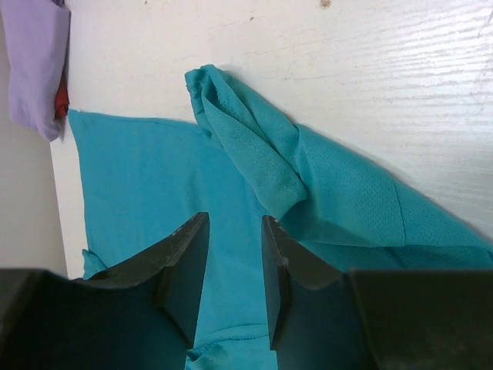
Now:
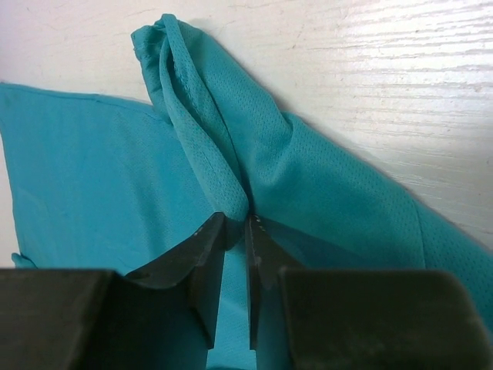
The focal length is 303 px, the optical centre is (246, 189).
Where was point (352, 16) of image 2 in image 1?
[319, 58]
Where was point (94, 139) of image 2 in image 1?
[151, 151]
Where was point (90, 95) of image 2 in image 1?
[149, 118]
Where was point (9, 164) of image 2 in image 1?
[83, 176]
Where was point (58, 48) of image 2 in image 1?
[126, 85]
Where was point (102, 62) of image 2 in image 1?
[158, 94]
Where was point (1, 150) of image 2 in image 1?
[77, 166]
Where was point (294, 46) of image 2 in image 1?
[286, 78]
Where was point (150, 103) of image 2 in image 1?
[195, 122]
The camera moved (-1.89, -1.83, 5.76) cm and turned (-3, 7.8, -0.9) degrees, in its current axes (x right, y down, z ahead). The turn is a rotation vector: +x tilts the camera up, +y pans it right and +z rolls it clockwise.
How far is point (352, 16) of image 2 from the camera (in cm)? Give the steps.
In image 1: (319, 58)
Lens distortion: small
Corrected for the turn = (319, 58) rotated by (3, -7.8, 0.9) degrees = (280, 43)
Parallax in x = 280 - 352 = -72 px
Pixels from centre = 280 - 246 = 34 px
Depth = (focal length · move right - pixels from centre · move ahead) / parallax = (303 · (-1.89) - 34 · 5.76) / (-72) = (-572.67 - 195.84) / (-72) = -768.51 / (-72) = 10.7 cm
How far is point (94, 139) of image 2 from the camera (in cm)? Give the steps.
In image 1: (151, 151)
Lens distortion: small
Corrected for the turn = (151, 151) rotated by (3, -7.8, 0.9) degrees = (103, 130)
Parallax in x = 103 - 94 = 9 px, too small to triangulate
Estimated depth ≈ 23.7 cm
